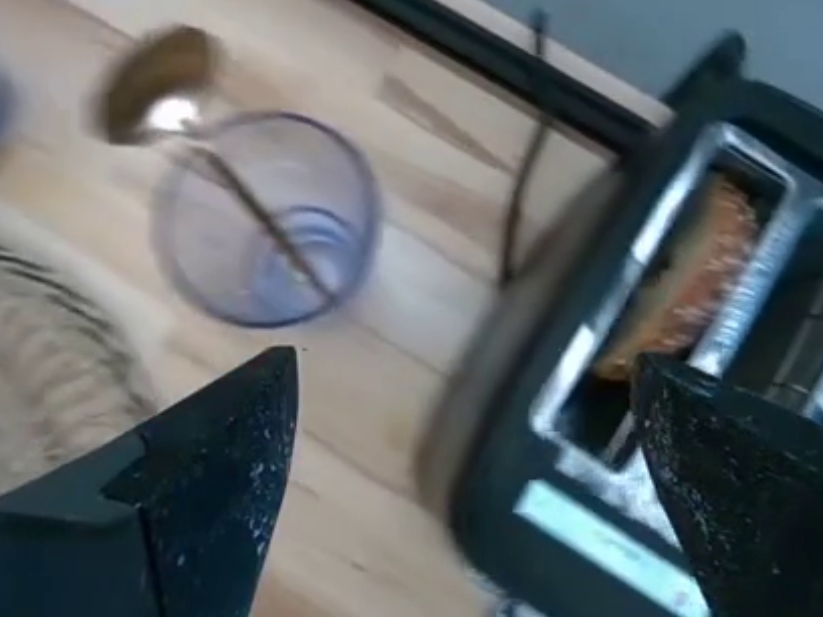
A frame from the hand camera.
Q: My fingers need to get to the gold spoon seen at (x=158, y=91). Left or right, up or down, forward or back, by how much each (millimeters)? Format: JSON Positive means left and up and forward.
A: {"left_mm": 95, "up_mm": 34, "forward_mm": 129}
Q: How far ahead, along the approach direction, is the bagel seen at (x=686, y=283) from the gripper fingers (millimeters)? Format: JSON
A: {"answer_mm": 130}
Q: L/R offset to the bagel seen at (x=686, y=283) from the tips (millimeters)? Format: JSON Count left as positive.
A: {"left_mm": -93}
